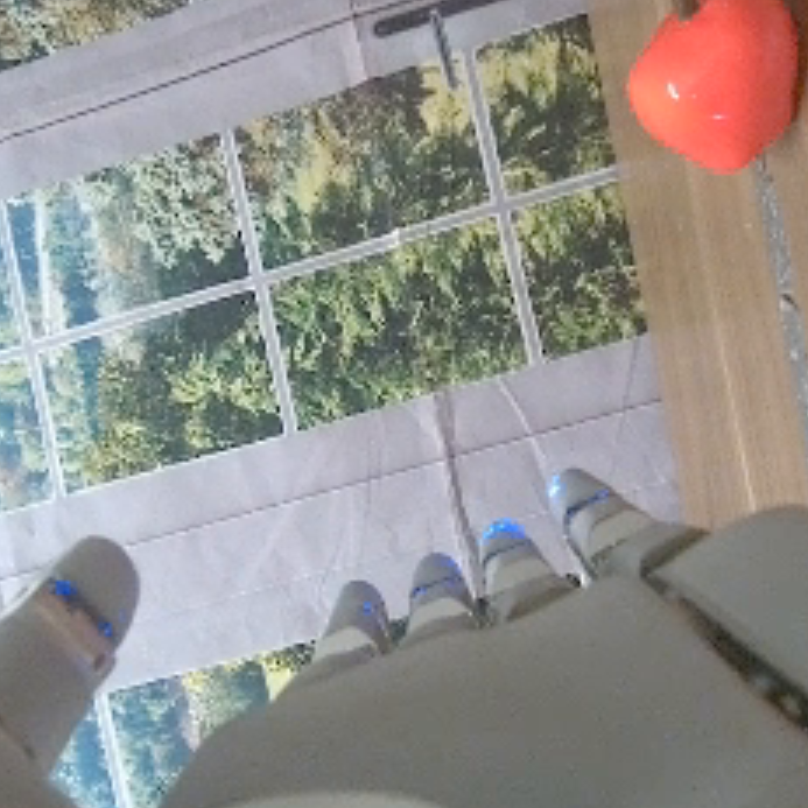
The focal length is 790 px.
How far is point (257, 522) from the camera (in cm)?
61.5
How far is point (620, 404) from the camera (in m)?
0.591
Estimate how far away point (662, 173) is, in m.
0.470
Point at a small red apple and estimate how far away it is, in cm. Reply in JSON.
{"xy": [711, 75], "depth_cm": 27.5}
